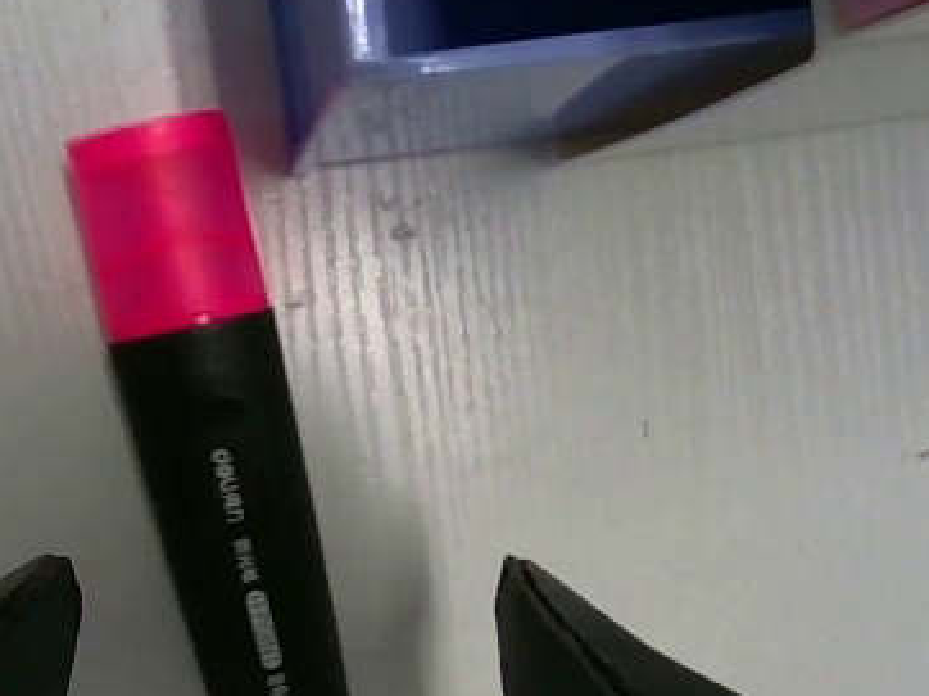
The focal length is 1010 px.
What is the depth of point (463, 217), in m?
0.176
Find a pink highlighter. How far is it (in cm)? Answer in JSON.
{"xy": [186, 309], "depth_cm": 15.7}
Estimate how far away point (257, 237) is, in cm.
17.2
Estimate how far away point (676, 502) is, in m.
0.189
